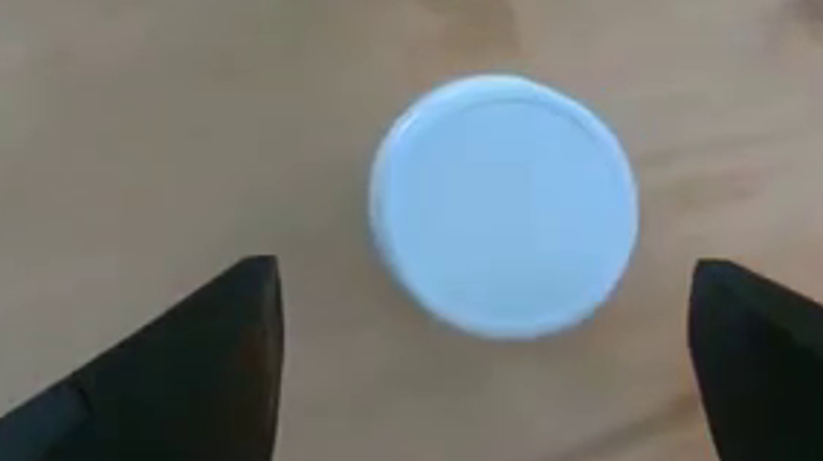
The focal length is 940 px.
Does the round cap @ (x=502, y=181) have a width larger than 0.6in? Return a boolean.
True
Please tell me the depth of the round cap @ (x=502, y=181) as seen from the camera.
130mm
